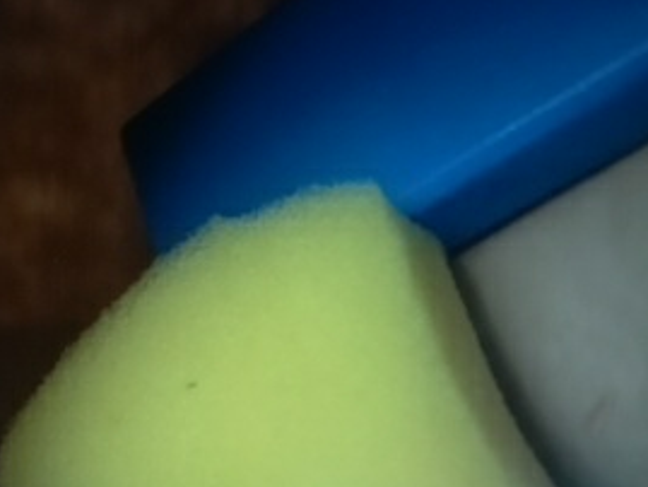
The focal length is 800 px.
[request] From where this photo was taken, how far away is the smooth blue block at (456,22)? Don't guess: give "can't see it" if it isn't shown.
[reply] 3.2 inches
